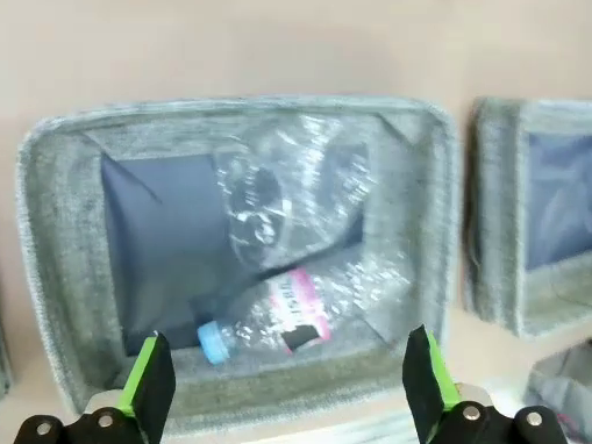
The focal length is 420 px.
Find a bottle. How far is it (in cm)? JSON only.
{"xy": [291, 312], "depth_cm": 29.7}
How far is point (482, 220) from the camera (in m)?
0.351
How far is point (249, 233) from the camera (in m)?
0.319
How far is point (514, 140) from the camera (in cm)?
30.0
